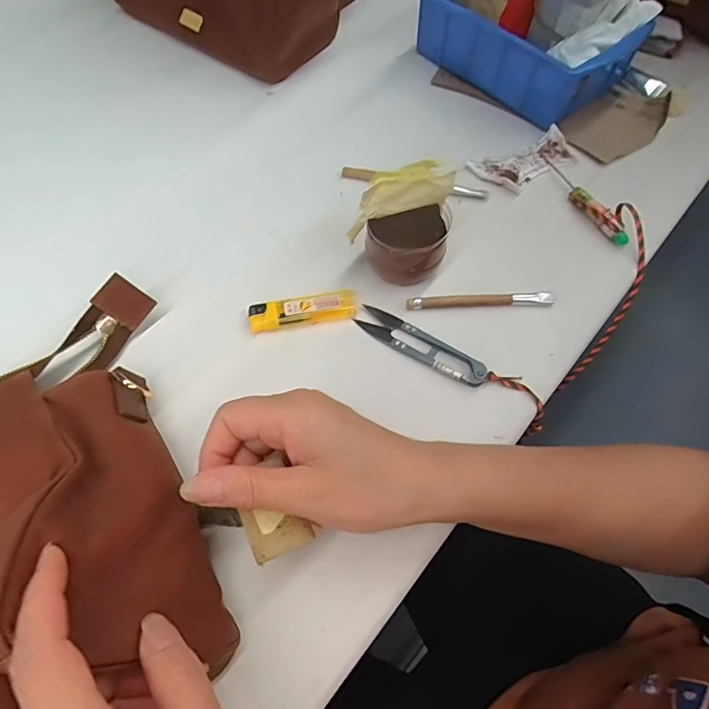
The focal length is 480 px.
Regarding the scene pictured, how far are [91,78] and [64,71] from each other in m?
0.036

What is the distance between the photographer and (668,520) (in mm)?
275

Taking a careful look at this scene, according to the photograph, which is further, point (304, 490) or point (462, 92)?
point (462, 92)

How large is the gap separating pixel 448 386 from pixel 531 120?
31.4cm

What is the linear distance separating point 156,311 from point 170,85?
0.331m

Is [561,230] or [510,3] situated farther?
[510,3]

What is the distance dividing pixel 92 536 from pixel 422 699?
379 mm

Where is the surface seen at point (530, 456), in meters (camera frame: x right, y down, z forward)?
(0.098, 0.057, 0.267)

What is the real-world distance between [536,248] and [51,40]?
2.007ft

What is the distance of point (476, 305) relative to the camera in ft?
1.183

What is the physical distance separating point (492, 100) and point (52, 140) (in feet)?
1.592

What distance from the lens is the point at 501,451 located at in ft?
0.865

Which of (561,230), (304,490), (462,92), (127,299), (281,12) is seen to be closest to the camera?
(304,490)

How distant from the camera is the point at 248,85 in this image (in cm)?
51.7

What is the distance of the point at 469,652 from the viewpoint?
44.8cm

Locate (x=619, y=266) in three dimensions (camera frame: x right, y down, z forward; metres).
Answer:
(0.216, -0.072, 0.392)

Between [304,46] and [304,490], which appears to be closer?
[304,490]

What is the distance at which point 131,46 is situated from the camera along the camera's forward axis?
1.854 ft

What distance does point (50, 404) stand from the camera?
0.949 ft

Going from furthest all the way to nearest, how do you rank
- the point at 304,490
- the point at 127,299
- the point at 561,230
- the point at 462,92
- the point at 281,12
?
the point at 462,92, the point at 281,12, the point at 561,230, the point at 127,299, the point at 304,490

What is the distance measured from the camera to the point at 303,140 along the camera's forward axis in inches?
18.75

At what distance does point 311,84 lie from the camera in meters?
0.509

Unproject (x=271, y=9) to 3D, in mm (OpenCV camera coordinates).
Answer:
(-79, -327, 456)
